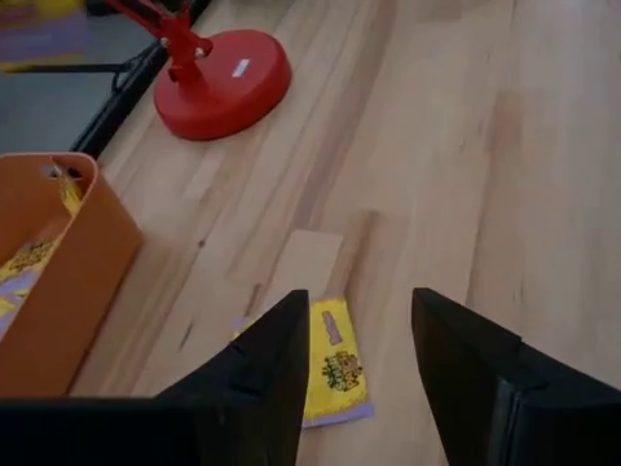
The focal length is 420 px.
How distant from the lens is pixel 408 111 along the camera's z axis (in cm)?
36.6

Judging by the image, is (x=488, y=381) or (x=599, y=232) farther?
(x=599, y=232)

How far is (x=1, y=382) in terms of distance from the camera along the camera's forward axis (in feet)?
0.810

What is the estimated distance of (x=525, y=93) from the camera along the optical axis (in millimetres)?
341

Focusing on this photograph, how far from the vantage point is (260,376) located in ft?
0.207

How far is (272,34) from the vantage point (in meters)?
0.492

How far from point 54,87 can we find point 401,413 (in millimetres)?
2749

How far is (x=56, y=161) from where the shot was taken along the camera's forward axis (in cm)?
33.5

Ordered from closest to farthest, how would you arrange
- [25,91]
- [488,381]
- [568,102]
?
[488,381], [568,102], [25,91]

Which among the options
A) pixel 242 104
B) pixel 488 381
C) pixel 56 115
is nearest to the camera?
pixel 488 381

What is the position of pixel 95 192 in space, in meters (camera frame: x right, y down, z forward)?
(-0.153, -0.029, 0.299)

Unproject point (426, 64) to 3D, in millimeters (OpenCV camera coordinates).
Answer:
(109, -159, 393)

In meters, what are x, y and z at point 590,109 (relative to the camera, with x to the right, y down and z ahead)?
(0.215, -0.095, 0.316)

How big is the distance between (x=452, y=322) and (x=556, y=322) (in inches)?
7.91

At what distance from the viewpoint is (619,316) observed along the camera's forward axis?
9.23 inches

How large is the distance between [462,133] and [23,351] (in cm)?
34.6

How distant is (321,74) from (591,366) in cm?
34.1

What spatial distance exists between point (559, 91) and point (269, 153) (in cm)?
24.7

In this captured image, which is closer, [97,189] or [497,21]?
[97,189]

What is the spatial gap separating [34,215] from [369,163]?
307 mm

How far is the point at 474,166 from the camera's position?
316mm

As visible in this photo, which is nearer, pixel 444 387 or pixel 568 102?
pixel 444 387

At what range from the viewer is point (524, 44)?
1.221ft
